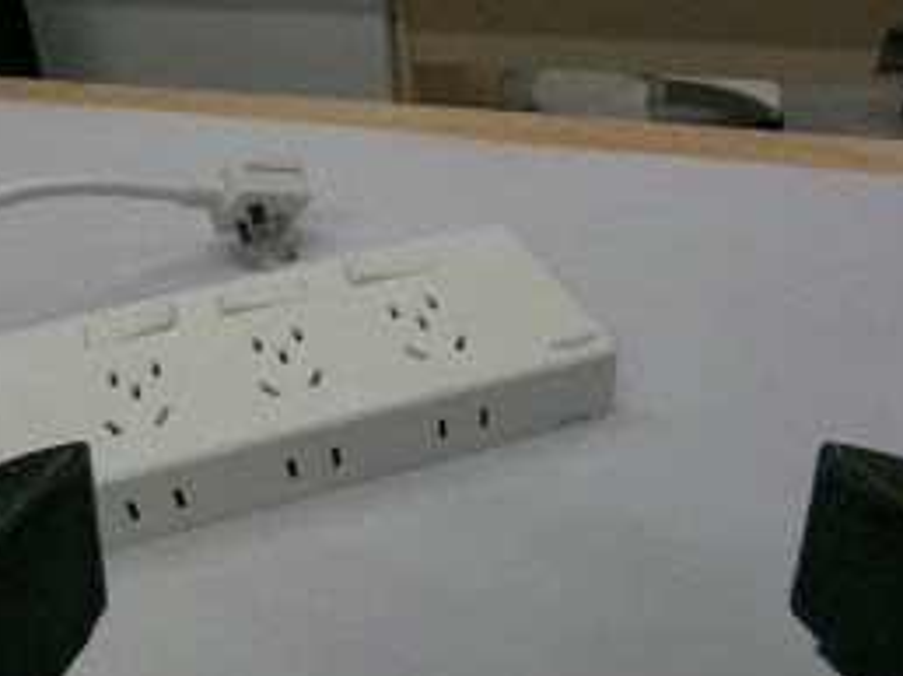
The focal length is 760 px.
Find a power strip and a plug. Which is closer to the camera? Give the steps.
Power strip: pixel (250, 394), depth: about 21.4 cm
Plug: pixel (257, 201), depth: about 30.7 cm
Depths: 21.4 < 30.7
Closer: power strip
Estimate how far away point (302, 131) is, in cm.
42.9
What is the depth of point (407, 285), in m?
0.250
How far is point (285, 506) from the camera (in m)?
0.214
